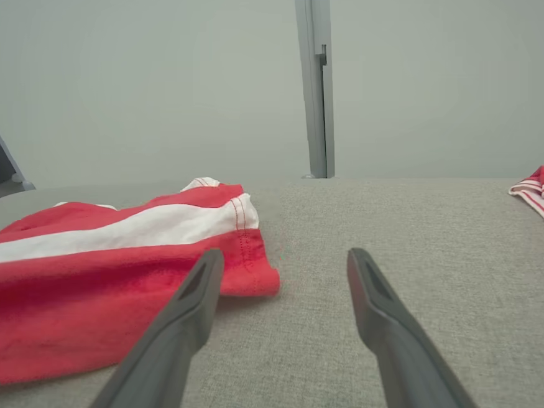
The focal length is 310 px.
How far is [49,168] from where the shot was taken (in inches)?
38.33

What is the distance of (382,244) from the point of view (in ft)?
0.791

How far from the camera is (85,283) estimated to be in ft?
0.604

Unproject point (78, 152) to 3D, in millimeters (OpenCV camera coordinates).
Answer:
(-569, -151, 912)

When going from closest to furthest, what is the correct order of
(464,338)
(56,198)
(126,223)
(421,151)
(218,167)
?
(464,338) < (126,223) < (56,198) < (421,151) < (218,167)

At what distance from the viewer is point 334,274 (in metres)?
0.215

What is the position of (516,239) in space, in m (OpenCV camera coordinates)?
(0.190, 0.027, 0.228)

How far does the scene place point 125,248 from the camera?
19.6cm

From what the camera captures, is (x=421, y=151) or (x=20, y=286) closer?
(x=20, y=286)

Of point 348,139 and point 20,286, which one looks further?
point 348,139

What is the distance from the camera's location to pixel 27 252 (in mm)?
187

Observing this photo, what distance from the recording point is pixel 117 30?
709 millimetres

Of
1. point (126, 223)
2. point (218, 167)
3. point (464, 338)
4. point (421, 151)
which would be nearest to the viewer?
point (464, 338)

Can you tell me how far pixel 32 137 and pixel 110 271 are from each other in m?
0.993

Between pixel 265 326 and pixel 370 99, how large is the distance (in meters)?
0.558

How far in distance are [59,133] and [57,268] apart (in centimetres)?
89.6

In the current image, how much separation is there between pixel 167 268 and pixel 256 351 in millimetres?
78

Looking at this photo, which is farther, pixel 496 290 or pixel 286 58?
pixel 286 58

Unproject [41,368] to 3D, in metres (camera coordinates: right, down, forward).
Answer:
(-0.134, 0.095, 0.167)

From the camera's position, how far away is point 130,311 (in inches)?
7.12

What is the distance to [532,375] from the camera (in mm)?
135

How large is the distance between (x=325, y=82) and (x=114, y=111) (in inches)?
21.48

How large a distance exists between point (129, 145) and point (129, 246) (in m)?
0.735
